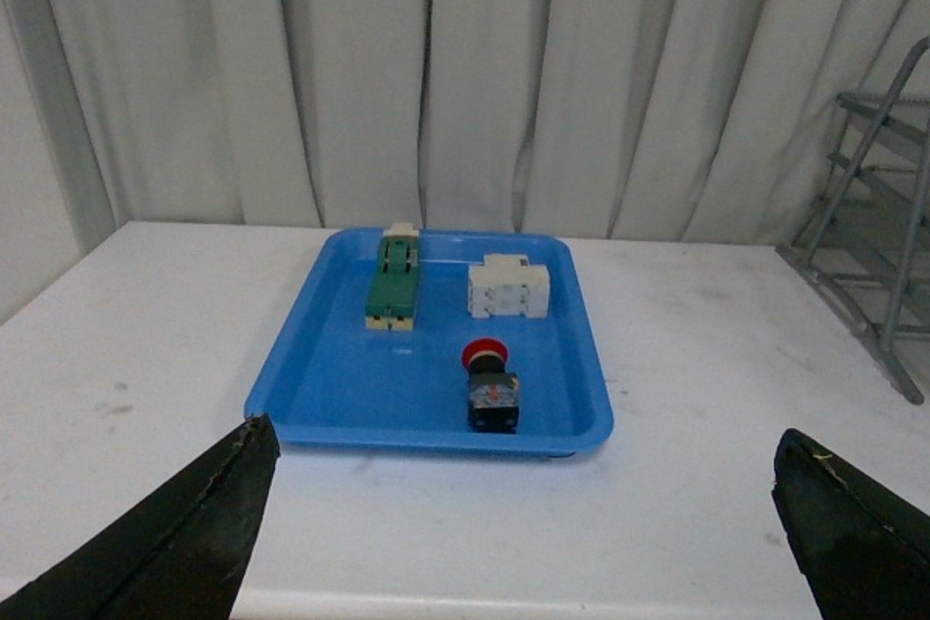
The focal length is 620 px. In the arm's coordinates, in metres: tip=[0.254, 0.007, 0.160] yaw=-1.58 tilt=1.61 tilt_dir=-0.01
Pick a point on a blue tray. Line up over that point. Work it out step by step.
Blue tray: at (342, 384)
Going straight down, the gripper lands: below the picture
Gap right in the picture ≈ -0.097 m
Gap up in the picture ≈ 0.334 m
Picture right, in the arm's axes = (cos(yaw), sin(yaw)) = (cos(-1.58), sin(-1.58)) = (-0.009, -1.000)
Picture up, in the arm's axes = (-sin(yaw), cos(yaw)) = (1.000, -0.009)
Move = gap right × picture right + gap up × picture up = -0.097 × (-0.009, -1.000) + 0.334 × (1.000, -0.009) = (0.335, 0.094) m
Target = tip + move = (0.254, 0.007) + (0.335, 0.094) = (0.589, 0.101) m
Distance to move = √(0.335² + 0.094²) = 0.348 m
Lined up before the move (within 0.02 m)? 0.348 ≥ 0.02, so no
